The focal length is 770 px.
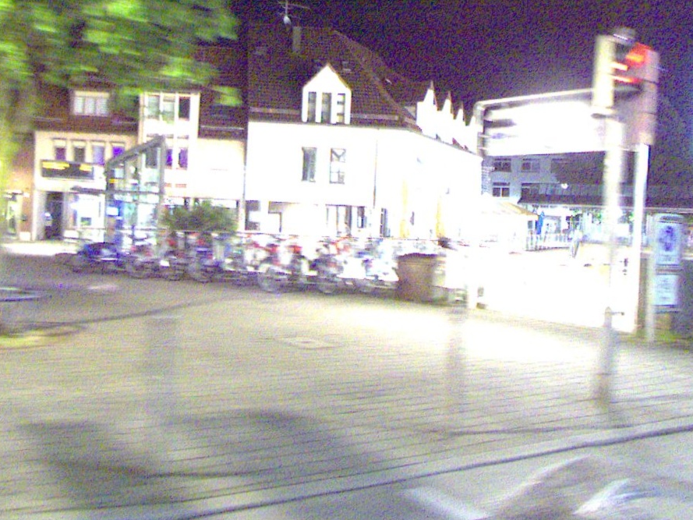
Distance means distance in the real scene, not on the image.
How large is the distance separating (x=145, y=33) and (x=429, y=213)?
128ft

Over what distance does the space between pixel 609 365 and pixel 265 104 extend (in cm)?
3773

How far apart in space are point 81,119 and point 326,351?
38.8 meters

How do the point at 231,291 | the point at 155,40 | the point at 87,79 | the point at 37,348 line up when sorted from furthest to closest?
1. the point at 87,79
2. the point at 231,291
3. the point at 155,40
4. the point at 37,348

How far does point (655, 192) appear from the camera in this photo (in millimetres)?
73720

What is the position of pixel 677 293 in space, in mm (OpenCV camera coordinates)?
(4691, 442, 11665)

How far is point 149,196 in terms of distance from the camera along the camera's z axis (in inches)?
1205

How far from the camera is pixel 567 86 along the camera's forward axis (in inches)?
478

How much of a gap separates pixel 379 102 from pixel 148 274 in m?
31.3

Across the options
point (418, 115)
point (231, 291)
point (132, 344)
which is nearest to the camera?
point (132, 344)

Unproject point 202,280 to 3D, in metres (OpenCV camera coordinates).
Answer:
(-3.07, 0.42, 16.00)

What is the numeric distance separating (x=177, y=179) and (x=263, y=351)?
37.0 metres

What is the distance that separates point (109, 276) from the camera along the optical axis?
16318 millimetres

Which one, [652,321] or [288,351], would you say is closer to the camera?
[288,351]

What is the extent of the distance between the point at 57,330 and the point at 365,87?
4009cm

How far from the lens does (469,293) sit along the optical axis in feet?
48.0

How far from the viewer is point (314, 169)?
4499 centimetres

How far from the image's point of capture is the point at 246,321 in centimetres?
1038

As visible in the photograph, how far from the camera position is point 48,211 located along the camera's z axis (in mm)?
45579

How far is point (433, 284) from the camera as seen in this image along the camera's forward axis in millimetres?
14792

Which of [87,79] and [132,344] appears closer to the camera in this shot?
[132,344]

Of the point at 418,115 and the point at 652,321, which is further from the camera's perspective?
the point at 418,115

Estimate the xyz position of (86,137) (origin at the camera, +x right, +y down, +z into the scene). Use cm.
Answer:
(-1516, -682, 4315)
